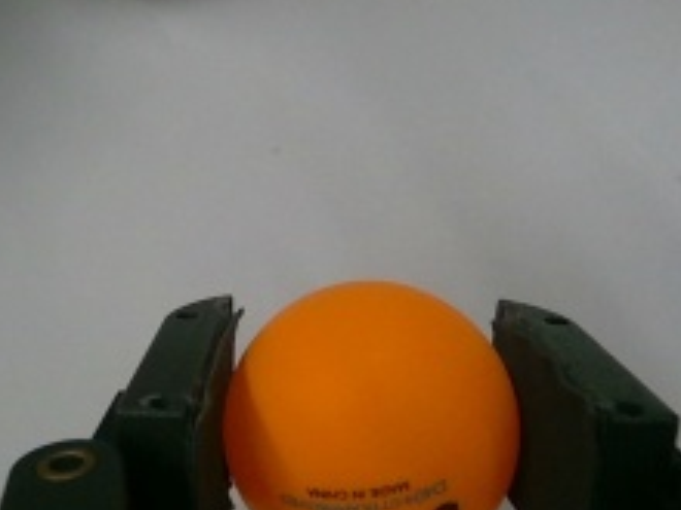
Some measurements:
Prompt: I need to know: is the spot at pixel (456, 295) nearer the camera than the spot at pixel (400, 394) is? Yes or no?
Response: no

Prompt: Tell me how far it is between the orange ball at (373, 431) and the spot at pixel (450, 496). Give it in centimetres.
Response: 1.1 centimetres

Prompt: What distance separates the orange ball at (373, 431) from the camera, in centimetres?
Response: 6.5 centimetres

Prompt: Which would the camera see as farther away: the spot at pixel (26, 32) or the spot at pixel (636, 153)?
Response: the spot at pixel (26, 32)

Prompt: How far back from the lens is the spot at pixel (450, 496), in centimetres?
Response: 6.7 centimetres

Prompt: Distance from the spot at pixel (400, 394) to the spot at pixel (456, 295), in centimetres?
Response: 9.8 centimetres

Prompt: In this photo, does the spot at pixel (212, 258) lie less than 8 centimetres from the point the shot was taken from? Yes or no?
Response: no

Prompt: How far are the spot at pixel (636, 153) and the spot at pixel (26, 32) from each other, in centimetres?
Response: 18.7 centimetres

